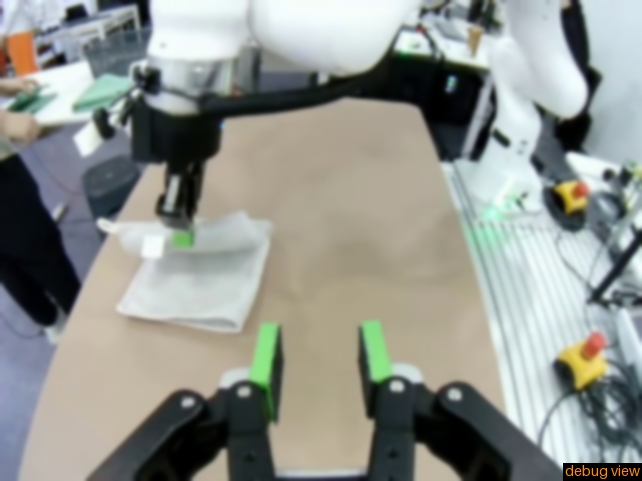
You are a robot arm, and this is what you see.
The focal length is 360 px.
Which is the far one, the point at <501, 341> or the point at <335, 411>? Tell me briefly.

The point at <501, 341> is deeper.

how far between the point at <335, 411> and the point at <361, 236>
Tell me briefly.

I'd say 27.6cm.

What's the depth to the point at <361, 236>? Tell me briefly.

Looks like 56.6cm.

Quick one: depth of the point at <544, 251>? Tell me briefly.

The camera is 76.4cm from the point at <544, 251>.

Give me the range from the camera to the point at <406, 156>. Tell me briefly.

It's about 72.7cm away.

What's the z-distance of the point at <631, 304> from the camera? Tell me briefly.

The point at <631, 304> sits about 63.0cm away.

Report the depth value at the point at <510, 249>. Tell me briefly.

I'd say 75.9cm.

